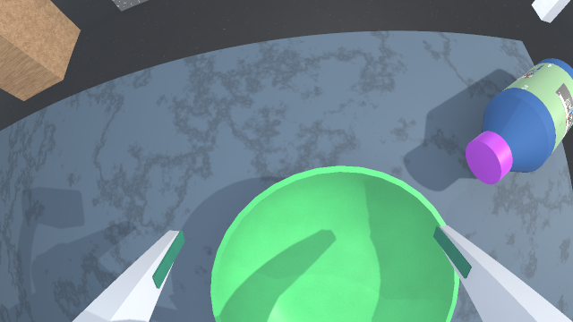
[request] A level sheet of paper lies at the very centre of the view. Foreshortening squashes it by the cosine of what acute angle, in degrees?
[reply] 15
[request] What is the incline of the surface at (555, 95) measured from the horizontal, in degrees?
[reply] 7
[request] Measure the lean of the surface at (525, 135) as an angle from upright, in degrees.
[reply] 58
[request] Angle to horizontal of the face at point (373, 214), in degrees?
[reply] 41
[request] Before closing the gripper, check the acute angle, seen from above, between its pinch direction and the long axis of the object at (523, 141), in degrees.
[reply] 28
